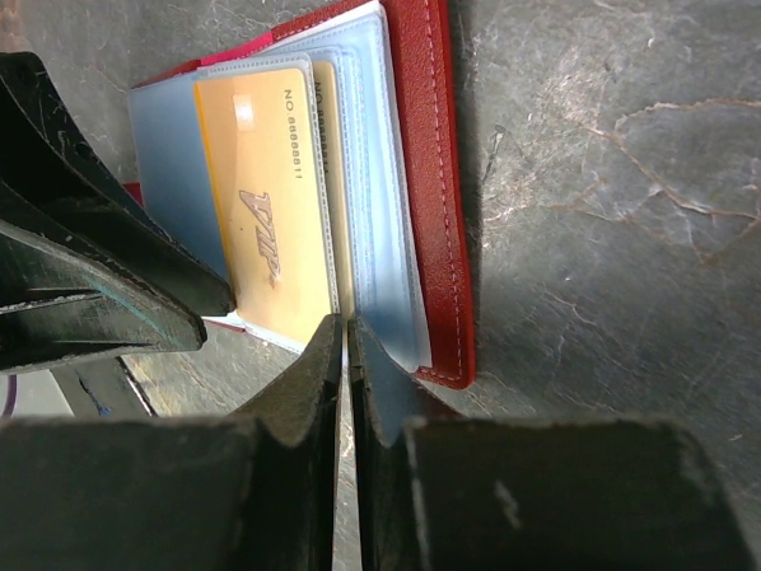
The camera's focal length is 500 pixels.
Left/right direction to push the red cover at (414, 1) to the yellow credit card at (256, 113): left.
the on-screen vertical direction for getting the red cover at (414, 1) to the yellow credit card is down
